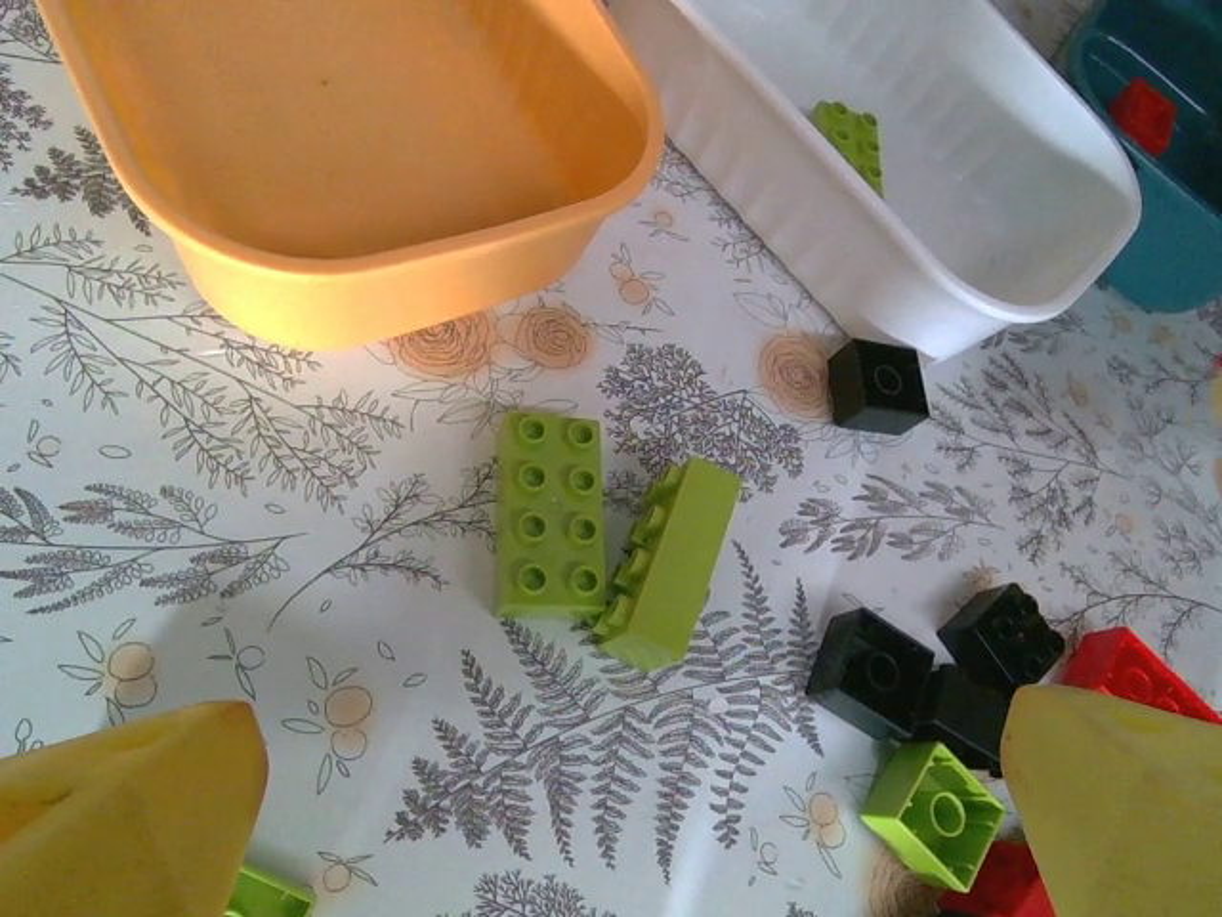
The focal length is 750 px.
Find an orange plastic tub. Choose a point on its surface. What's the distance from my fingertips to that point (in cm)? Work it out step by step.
Where the fingertips would meet: pixel (631, 732), depth ≈ 9.4 cm
Orange plastic tub: pixel (382, 287), depth ≈ 20.4 cm
Forward = object depth − fingertip depth = 20.4 − 9.4 = 11.0 cm
Right of the fingertips ≈ -6.6 cm
Down from the fingertips ≈ -8.2 cm
Straight-line distance = √(forward² + right² + down²) = √(11.0² + (-6.6)² + (-8.2)²) = 15.2 cm
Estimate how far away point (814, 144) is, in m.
0.27
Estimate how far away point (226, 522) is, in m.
0.22
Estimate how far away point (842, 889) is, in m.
0.24
